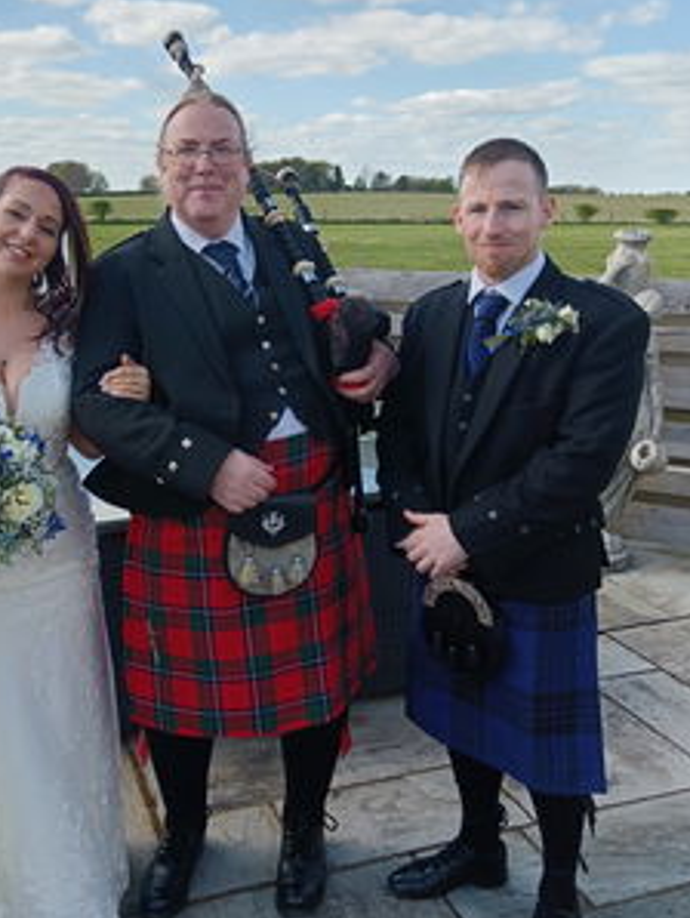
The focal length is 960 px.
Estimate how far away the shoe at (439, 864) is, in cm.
228.1
